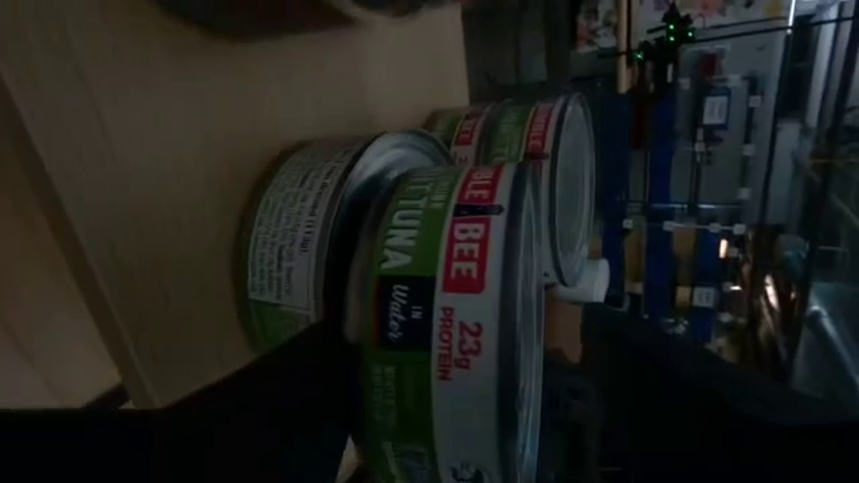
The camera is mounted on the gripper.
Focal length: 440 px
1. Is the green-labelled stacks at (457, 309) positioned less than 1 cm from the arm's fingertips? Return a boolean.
False
